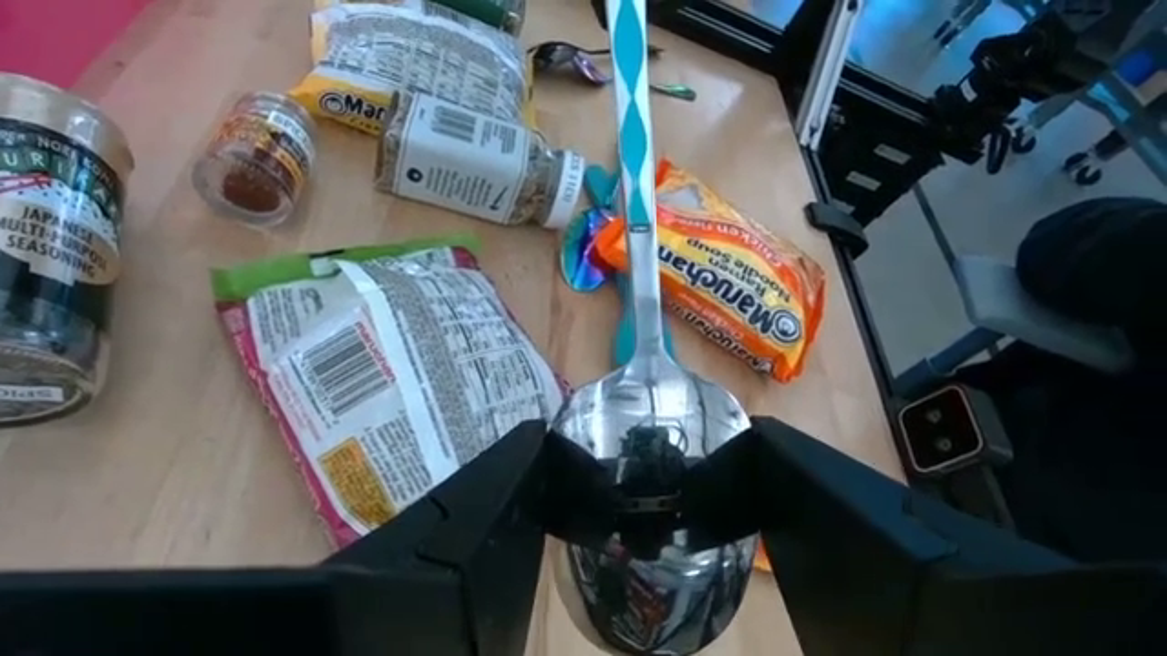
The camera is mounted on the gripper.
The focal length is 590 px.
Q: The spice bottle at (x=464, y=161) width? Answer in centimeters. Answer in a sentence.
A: In reality, the spice bottle at (x=464, y=161) is 5 cm wide.
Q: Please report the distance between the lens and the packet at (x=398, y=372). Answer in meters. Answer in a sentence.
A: Measured from the camera, the packet at (x=398, y=372) is 0.22 m away.
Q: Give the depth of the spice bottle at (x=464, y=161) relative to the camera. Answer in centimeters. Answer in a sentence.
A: In camera coordinates, the spice bottle at (x=464, y=161) has a depth of 30 cm.
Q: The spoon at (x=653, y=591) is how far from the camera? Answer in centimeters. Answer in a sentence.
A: The camera is separated from the spoon at (x=653, y=591) by 9 cm.
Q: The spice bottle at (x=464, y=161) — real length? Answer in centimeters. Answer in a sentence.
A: Tip to tip, the spice bottle at (x=464, y=161) measures about 10 cm.
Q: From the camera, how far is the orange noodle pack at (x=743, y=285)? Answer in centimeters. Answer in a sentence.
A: Looking through the camera, the orange noodle pack at (x=743, y=285) is about 34 cm away.
